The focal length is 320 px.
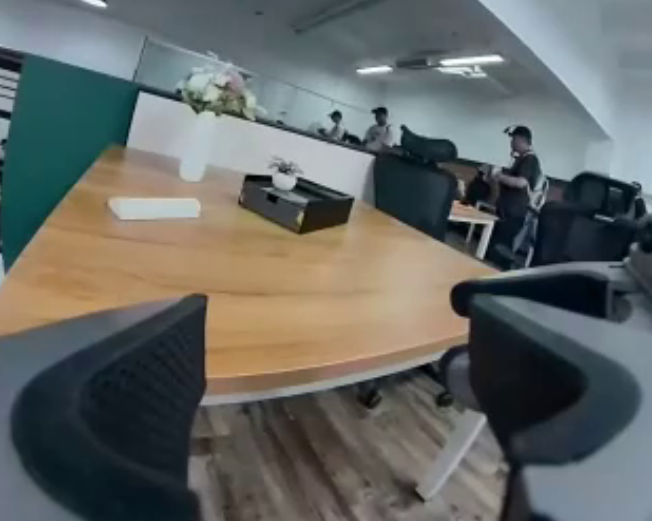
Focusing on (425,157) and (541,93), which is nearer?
(425,157)

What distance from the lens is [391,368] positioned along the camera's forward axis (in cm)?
44.5

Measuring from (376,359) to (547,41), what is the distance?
3082 millimetres

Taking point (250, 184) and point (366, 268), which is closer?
point (366, 268)

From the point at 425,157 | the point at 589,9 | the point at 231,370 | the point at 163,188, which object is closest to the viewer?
the point at 231,370

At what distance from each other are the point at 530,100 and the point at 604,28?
1.74 m

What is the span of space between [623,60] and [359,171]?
492.1cm

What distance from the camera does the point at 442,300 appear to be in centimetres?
58.4

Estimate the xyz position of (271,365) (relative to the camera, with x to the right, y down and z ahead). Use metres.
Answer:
(-0.053, 0.104, 0.324)

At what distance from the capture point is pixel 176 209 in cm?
57.5

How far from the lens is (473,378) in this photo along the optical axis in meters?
0.09

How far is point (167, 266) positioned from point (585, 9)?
442.2 cm

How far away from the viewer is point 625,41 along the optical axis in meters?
2.55

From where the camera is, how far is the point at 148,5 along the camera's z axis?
365.5 cm

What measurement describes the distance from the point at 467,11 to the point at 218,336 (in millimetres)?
2384

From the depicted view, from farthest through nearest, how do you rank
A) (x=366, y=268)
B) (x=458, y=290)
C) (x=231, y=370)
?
(x=366, y=268) > (x=231, y=370) > (x=458, y=290)

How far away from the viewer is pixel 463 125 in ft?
16.35

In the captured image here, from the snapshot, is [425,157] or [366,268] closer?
[366,268]

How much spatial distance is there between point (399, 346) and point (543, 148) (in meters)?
5.37

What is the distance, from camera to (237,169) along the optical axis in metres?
1.19

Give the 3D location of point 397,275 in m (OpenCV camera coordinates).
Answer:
(0.143, 0.033, 0.652)

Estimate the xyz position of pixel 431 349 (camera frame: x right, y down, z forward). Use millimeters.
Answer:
(145, 130, 458)

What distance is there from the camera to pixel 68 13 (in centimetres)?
324.4
